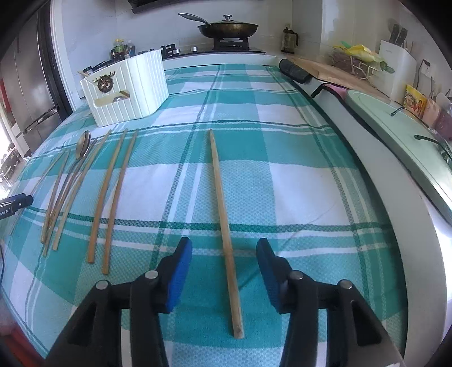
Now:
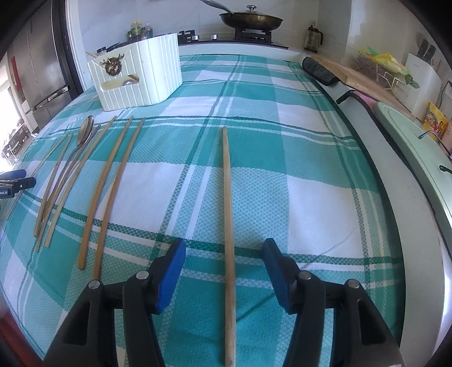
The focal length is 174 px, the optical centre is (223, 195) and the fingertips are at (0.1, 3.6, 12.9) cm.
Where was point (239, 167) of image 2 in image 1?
[226, 160]
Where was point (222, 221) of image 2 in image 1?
[216, 205]
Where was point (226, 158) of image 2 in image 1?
[214, 155]
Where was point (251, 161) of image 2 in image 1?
[236, 154]
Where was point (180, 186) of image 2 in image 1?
[176, 181]
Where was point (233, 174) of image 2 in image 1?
[221, 166]
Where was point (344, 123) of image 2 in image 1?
[320, 114]
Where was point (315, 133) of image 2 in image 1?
[293, 126]
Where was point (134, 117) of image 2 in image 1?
[128, 129]
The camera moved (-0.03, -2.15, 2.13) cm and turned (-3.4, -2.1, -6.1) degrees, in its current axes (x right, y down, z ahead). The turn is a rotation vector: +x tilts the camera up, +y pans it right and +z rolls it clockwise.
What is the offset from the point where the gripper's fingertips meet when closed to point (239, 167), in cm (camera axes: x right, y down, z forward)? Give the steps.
Match in image 1: (226, 160)
Lens distortion: small
Corrected for the turn = (226, 160) rotated by (3.4, 2.1, 6.1) degrees = (237, 150)
Shift in y = 150 - 167 = -17 px
Pixels from centre = 150 - 195 = -45 px
Depth = (focal length · move down - pixels from centre · move ahead) / shift = (174 · (-2.15) - (-45) · 2.13) / (-17) = (-374.1 - (-95.85)) / (-17) = -278.25 / (-17) = 16.4 cm
Right of the camera = (x - centre x) · depth / focal length = (239 - 223) · 16.4 / 174 = 1.5 cm
Down from the camera = (y - centre y) · depth / focal length = (167 - 195) · 16.4 / 174 = -2.6 cm
From the fingertips = (right, down, depth) - fingertips = (1.5, -2.6, 16.4) - (0.1, 3.6, 12.9) = (1.4, -6.2, 3.5) cm
Between the fingers? no
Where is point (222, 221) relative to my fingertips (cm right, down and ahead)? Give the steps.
Match in image 1: (216, 205)
Lens distortion: small
Corrected for the turn = (216, 205) rotated by (3.4, 2.1, 6.1) degrees = (222, 194)
Shift in y = 194 - 221 = -27 px
Pixels from centre = 194 - 195 = -1 px
Depth = (focal length · move down - pixels from centre · move ahead) / shift = (174 · (-2.15) - (-1) · 2.13) / (-27) = (-374.1 - (-2.13)) / (-27) = -371.97 / (-27) = 13.8 cm
Right of the camera = (x - centre x) · depth / focal length = (222 - 223) · 13.8 / 174 = -0.1 cm
Down from the camera = (y - centre y) · depth / focal length = (221 - 195) · 13.8 / 174 = 2.1 cm
From the fingertips = (right, down, depth) - fingertips = (-0.1, 2.1, 13.8) - (0.1, 3.6, 12.9) = (-0.2, -1.5, 0.9) cm
Between the fingers? maybe
